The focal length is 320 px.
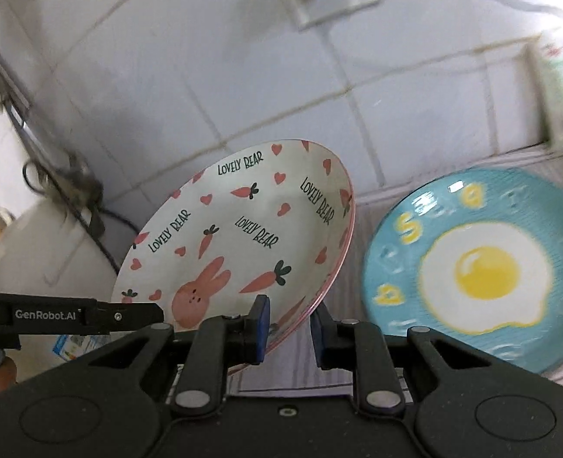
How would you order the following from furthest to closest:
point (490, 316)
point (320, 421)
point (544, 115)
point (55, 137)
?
point (55, 137), point (544, 115), point (490, 316), point (320, 421)

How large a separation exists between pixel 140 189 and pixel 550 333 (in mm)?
471

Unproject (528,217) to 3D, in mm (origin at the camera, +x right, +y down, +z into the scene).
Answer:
(205, -9, 213)

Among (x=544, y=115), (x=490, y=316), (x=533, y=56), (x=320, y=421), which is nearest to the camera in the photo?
(x=320, y=421)

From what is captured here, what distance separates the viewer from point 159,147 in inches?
14.41

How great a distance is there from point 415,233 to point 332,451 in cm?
24.1

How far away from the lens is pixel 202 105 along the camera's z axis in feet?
1.07

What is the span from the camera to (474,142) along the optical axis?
12.24 inches

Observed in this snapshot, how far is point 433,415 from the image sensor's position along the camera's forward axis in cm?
4.8

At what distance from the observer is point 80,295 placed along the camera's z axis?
0.33m

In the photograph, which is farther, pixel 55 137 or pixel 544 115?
pixel 55 137

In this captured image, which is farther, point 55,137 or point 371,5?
point 55,137

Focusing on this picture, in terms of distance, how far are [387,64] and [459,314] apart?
0.764 ft

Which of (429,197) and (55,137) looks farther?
(55,137)

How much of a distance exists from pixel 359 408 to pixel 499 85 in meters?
0.35

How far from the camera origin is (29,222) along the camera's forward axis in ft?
0.97

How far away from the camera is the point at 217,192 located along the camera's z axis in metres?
0.24

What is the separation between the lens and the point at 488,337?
7.11 inches

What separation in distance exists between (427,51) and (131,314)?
0.34 m

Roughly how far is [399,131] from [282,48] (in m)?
0.15

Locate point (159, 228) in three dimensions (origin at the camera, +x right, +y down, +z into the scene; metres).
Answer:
(-0.096, 0.000, 0.246)

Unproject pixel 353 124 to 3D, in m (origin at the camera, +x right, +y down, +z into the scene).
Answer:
(0.075, -0.109, 0.323)

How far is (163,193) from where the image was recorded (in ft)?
1.35
